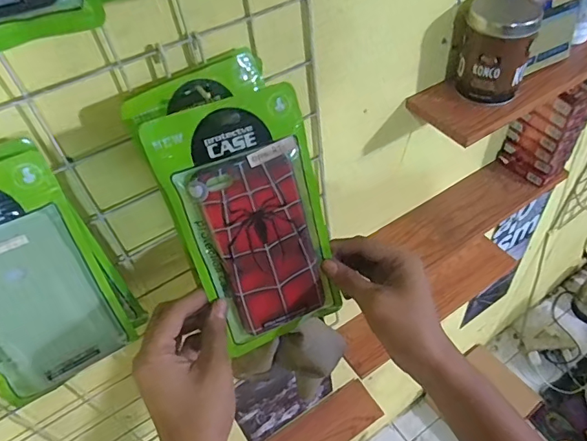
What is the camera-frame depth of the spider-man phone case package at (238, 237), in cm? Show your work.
Edge pixels: (212, 102), (280, 336)
Actual size across the line of sight ≈ 19.4 cm
Apparent size = √((280 − 212)² + (336 − 102)²) = 244 px
Focal length ≈ 460 px
Depth = focal length × actual size ÷ apparent size = 460 × 19.4 ÷ 244 = 36.6 cm
